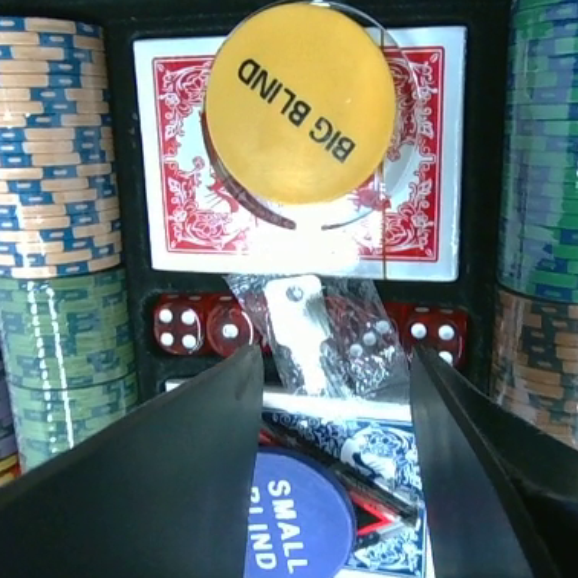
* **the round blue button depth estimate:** 175mm
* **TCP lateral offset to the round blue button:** 10mm to the left
